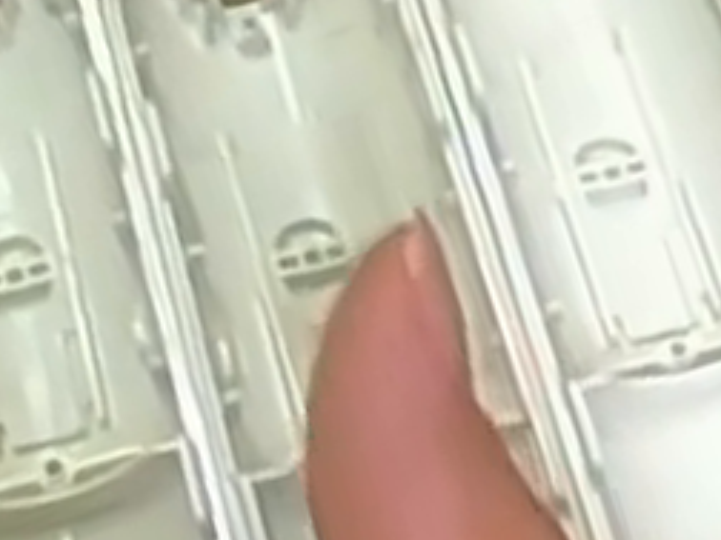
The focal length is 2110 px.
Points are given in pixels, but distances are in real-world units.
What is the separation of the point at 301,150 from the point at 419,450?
0.09 metres

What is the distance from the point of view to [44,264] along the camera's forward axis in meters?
0.22

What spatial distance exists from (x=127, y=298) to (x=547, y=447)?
0.05 m

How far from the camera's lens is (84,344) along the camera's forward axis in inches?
8.66

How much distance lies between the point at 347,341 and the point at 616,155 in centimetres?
8.4

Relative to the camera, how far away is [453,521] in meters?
0.15

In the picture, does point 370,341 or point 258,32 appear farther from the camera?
point 258,32

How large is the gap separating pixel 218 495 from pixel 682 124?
69mm

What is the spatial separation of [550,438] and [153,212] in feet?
0.15

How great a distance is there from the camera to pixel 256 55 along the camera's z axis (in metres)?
0.24

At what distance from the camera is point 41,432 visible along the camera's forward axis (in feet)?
0.73

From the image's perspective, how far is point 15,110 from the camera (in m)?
0.23

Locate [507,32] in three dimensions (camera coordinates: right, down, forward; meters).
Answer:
(0.016, -0.027, 0.237)

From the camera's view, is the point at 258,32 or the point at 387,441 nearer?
the point at 387,441

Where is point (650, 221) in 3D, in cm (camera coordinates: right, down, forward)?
(3.1, -0.5, 22.8)

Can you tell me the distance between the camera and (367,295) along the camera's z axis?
0.506 ft

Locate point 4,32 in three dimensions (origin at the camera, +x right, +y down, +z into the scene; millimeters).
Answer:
(-40, -26, 234)

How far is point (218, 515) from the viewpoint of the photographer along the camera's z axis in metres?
0.20

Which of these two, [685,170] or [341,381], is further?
[685,170]

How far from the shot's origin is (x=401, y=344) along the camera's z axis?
15.2 cm
